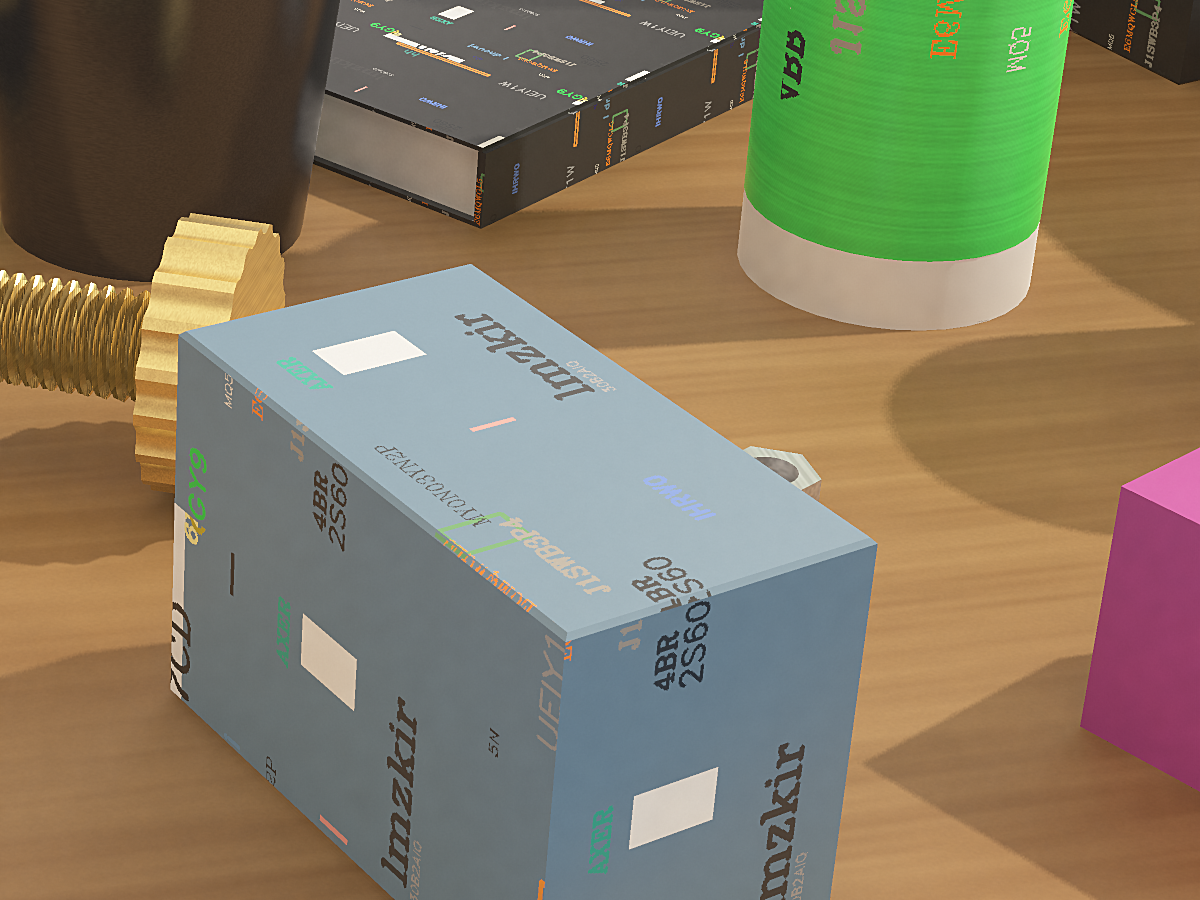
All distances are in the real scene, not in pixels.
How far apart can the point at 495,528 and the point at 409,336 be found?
58 millimetres

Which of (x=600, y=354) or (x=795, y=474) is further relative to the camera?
(x=795, y=474)

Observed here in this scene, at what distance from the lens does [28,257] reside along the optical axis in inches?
26.42

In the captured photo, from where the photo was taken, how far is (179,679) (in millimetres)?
534

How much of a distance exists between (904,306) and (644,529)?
216mm

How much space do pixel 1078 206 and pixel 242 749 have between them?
11.07 inches

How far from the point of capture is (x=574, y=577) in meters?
0.453

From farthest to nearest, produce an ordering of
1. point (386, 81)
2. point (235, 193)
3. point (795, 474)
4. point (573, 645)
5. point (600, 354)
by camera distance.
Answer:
point (386, 81) → point (235, 193) → point (795, 474) → point (600, 354) → point (573, 645)

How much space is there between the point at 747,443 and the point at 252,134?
0.114 meters

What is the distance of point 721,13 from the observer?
768 millimetres

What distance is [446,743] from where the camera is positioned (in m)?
0.470

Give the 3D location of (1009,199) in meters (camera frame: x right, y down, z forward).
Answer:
(0.080, -0.049, 0.668)

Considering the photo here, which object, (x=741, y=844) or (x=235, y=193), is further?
(x=235, y=193)

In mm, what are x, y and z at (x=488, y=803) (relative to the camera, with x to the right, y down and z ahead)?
(-15, 48, 465)

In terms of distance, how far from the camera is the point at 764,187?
677 mm

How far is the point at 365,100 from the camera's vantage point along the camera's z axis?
0.708m

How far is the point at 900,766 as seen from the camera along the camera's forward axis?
21.08 inches

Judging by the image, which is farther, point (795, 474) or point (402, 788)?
point (795, 474)

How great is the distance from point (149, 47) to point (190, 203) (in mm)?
35

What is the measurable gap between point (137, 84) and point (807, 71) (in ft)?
0.418

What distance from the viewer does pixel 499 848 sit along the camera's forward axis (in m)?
0.465

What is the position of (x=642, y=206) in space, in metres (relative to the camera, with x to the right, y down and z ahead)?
(0.009, -0.051, 0.715)

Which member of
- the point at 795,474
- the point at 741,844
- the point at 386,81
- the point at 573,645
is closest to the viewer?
the point at 573,645
